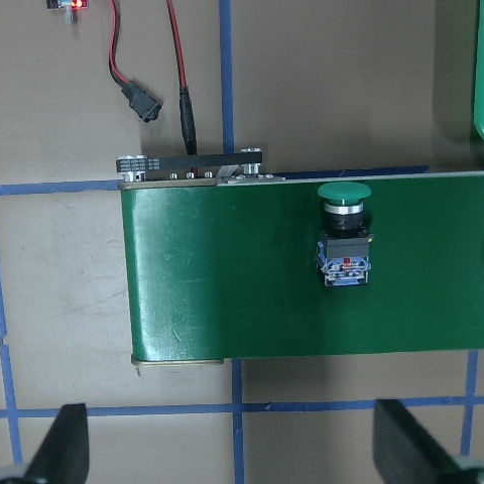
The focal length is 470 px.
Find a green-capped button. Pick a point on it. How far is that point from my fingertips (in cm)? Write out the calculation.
Where the fingertips would meet: pixel (226, 411), depth: about 16.0 cm
Green-capped button: pixel (339, 192), depth: about 35.9 cm
Forward = object depth - fingertip depth = 35.9 - 16.0 = 19.9 cm
Right of the fingertips: about 10.2 cm
Down from the fingertips: about -9.7 cm
Total distance = sqrt(forward^2 + right^2 + down^2) = sqrt(19.9^2 + 10.2^2 + (-9.7)^2) = 24.4 cm
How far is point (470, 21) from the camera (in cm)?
41.6
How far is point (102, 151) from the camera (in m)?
0.446
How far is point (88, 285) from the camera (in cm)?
47.3
